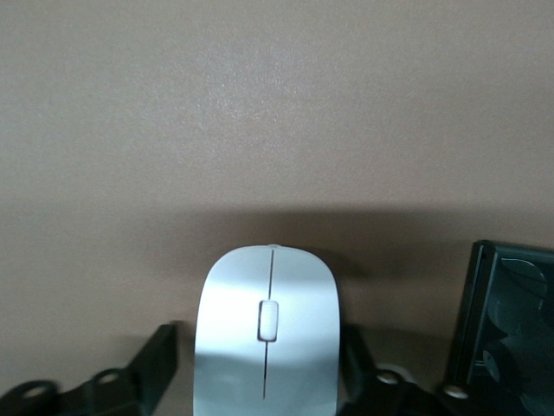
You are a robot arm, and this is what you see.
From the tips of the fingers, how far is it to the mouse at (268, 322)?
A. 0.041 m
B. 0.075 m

A

